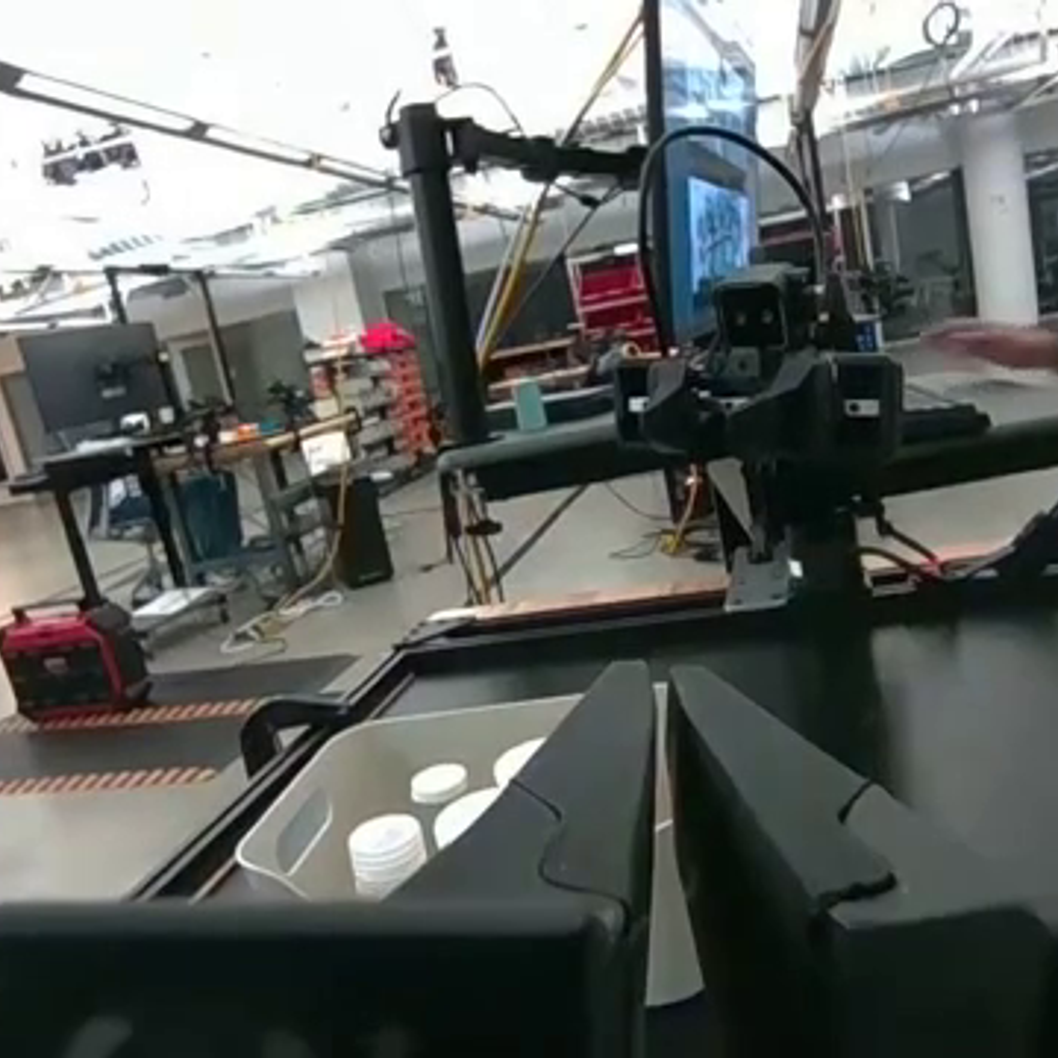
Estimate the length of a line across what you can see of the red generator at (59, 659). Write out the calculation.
Actual span ≈ 44.2 cm
Edge pixels: (7, 667), (141, 649)
Span in the image = √((141 − 7)² + (667 − 649)²) = 135 px
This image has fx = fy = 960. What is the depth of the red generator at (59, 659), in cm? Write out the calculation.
Depth = focal length × actual span ÷ span in the image = 960 × 44.2 ÷ 135 = 314.3 cm
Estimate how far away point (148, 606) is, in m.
3.529
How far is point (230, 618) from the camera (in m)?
3.445
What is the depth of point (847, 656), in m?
0.531
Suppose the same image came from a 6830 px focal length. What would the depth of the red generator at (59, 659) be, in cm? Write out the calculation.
Depth = focal length × actual span ÷ span in the image = 6830 × 44.2 ÷ 135 = 2236.2 cm
